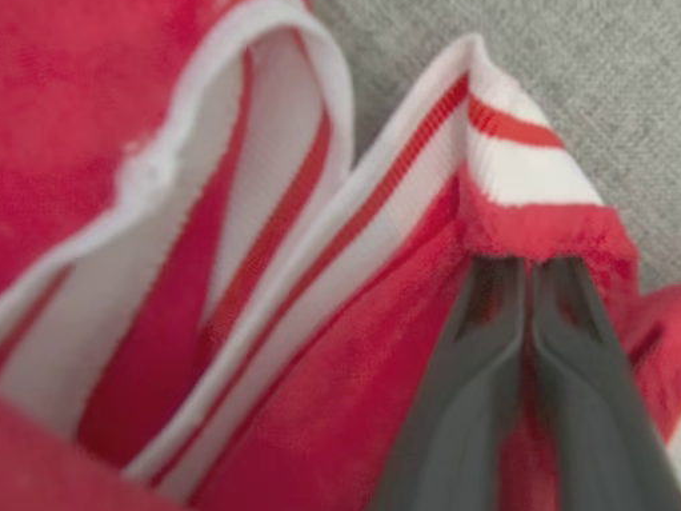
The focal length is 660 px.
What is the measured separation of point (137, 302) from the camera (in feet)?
0.315

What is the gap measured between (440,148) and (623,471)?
0.051 m

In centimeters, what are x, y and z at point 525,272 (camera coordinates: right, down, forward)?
(2.5, 0.3, 8.9)

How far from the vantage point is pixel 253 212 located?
9.4 cm

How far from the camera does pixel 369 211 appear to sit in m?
0.095

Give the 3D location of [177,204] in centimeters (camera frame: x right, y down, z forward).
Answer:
(-2.1, -0.7, 9.4)

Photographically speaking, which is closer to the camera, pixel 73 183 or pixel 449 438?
pixel 449 438

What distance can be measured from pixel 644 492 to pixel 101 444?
2.78 inches

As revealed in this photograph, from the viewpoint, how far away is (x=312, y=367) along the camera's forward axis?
0.096 metres

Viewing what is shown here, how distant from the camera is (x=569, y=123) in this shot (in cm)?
9.1

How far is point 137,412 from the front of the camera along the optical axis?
9.8cm

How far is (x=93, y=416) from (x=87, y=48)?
0.048 m

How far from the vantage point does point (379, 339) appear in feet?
0.314

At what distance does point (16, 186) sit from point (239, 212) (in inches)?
1.06

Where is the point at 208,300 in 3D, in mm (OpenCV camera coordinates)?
(-17, 6, 96)

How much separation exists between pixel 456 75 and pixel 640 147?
0.030 meters

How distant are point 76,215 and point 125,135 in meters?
0.012

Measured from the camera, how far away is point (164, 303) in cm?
9.6

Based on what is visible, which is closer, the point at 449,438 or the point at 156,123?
the point at 449,438

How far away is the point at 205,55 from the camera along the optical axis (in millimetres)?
92

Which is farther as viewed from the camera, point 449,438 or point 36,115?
point 36,115
